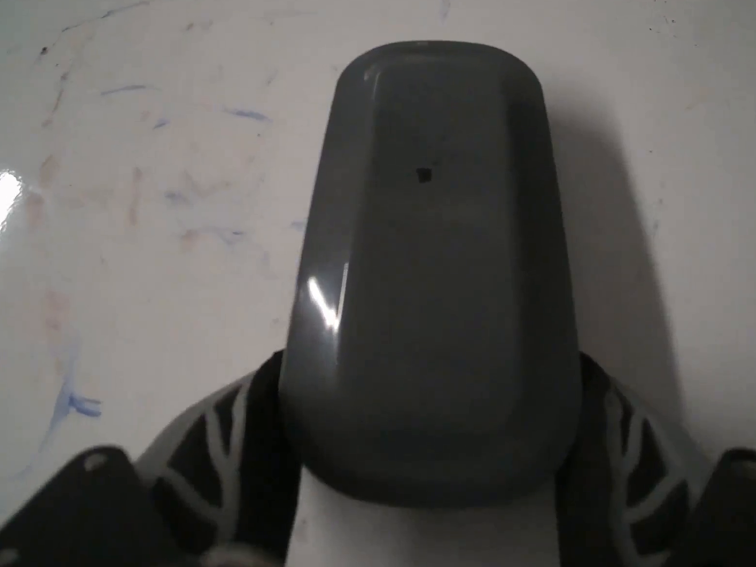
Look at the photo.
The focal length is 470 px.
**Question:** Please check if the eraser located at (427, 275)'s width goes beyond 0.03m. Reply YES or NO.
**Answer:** YES

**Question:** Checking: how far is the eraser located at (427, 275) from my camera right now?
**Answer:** approx. 9.6cm

